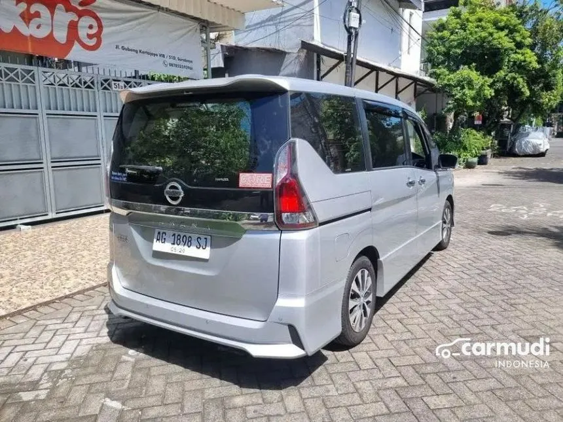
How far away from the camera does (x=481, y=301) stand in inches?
175

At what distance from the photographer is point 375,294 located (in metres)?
3.73

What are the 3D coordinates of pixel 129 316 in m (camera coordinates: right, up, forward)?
(-1.11, -0.77, 3.34)

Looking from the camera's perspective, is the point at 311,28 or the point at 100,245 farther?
the point at 311,28

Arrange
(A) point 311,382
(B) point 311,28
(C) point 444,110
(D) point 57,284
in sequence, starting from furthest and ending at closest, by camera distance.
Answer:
(C) point 444,110, (B) point 311,28, (D) point 57,284, (A) point 311,382

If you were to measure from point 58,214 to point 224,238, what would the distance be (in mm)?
5746

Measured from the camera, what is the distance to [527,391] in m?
2.96

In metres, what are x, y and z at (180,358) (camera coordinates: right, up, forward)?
(-0.75, -1.10, 3.38)

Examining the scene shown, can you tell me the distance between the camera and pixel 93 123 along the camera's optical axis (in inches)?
311

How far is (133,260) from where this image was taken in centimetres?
327

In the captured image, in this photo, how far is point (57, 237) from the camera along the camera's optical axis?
663cm

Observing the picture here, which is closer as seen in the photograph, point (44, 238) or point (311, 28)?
point (44, 238)

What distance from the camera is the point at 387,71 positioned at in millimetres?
15617

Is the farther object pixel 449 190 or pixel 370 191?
pixel 449 190

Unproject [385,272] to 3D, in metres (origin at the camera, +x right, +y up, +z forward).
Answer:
(0.88, -0.52, 3.84)

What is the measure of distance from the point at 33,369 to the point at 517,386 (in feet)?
11.0

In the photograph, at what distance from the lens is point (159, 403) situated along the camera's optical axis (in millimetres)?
2838

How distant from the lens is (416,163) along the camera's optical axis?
4734 mm

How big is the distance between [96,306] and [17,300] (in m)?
0.79

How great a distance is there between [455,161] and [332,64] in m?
10.4

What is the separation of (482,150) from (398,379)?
2007 cm

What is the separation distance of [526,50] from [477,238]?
1722cm

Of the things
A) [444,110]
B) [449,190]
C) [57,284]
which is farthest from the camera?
[444,110]
